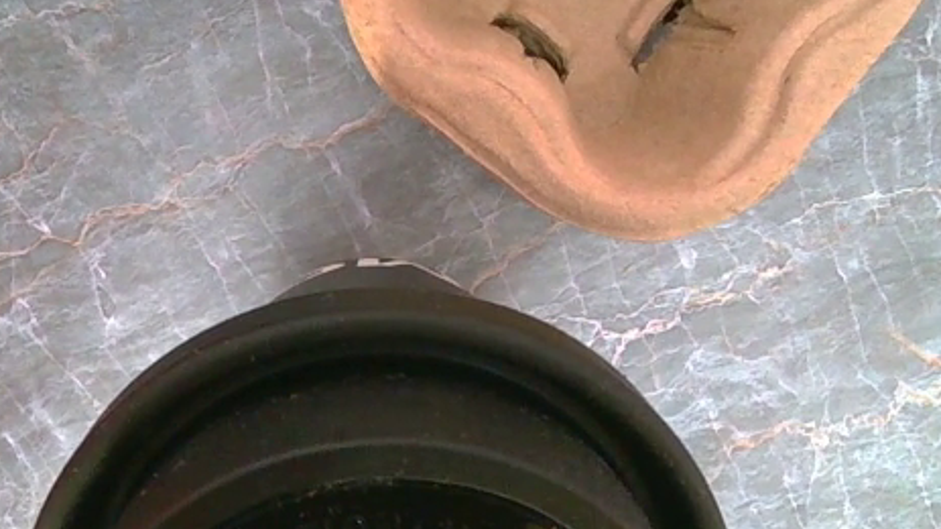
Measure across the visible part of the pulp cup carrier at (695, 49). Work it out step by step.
Actual size ≈ 10.2 cm
Endpoints: (358, 49), (885, 49)
Size in the image = 885 − 358 = 527 px
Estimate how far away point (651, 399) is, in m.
0.23
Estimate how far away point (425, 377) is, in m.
0.09
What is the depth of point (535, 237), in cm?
22.3
